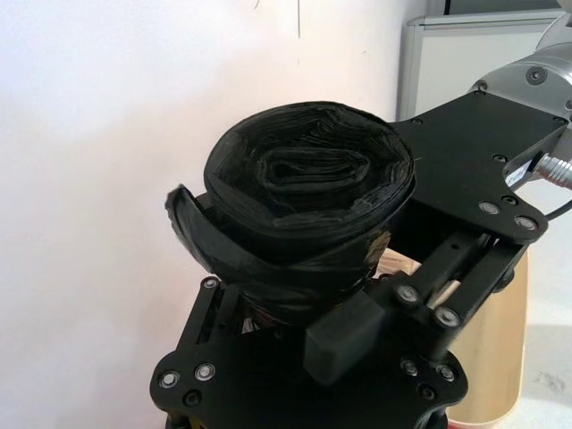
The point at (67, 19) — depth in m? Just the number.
0.17
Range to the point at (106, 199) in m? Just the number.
0.22
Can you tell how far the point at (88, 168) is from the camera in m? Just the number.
0.21
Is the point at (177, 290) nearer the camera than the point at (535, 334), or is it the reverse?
point at (177, 290)
